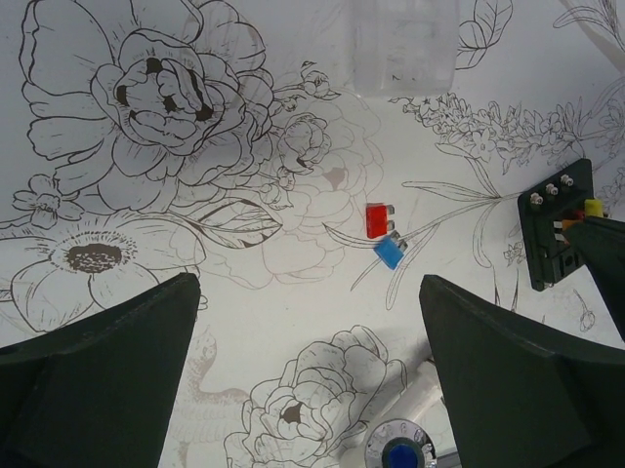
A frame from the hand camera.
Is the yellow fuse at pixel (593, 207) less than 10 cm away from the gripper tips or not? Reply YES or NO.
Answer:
NO
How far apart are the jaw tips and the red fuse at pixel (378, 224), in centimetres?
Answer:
9.7 cm
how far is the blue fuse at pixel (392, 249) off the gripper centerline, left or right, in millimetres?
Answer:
right by 56 mm
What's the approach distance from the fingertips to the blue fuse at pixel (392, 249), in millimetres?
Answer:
65 mm
